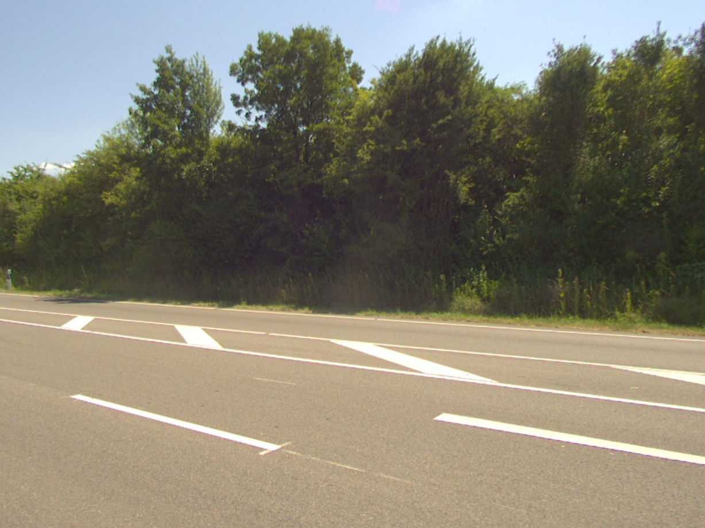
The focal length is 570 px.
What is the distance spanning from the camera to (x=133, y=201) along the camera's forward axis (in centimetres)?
2691

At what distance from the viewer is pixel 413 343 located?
10.1 meters

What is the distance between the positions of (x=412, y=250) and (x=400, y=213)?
4.16 ft

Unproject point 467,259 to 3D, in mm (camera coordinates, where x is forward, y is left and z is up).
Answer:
(17900, -3458, 142)

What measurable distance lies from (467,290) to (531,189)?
12.0 ft

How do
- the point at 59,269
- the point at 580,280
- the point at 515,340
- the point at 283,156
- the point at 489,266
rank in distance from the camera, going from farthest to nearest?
1. the point at 59,269
2. the point at 283,156
3. the point at 489,266
4. the point at 580,280
5. the point at 515,340

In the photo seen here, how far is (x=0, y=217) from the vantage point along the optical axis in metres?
34.9

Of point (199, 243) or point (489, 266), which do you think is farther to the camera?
point (199, 243)

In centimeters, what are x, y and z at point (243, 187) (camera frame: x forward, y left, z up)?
(2389, 465, 313)

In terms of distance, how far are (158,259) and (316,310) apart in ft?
35.1

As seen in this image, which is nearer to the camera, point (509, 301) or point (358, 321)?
point (358, 321)

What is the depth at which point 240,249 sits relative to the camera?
868 inches

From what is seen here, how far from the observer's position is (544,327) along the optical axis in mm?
12728

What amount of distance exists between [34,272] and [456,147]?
27.0 m

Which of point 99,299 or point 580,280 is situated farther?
point 99,299

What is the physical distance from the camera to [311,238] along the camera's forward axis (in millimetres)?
20828

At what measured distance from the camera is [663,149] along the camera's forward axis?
51.3 ft

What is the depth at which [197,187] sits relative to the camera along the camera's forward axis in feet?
74.8

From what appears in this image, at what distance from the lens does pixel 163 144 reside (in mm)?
22773

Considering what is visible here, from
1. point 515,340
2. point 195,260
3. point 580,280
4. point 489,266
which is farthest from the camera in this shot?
point 195,260

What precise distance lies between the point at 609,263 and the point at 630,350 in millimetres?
6925

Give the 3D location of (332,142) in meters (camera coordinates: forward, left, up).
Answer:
(21.45, 0.78, 4.46)

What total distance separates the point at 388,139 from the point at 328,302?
521 centimetres
